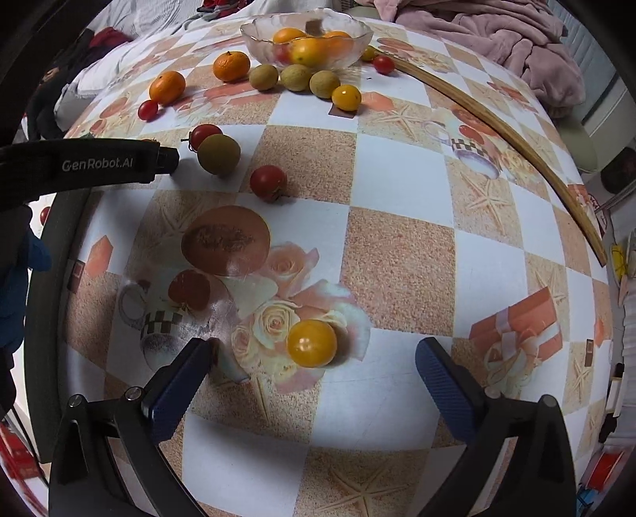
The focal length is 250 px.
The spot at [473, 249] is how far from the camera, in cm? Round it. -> 12
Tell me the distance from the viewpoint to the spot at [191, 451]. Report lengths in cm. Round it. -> 9
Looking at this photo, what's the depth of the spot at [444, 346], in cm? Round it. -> 11
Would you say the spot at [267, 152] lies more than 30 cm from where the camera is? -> no
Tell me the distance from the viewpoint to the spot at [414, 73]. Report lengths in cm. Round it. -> 17
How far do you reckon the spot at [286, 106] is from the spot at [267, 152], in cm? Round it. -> 5
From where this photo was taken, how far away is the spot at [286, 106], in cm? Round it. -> 16
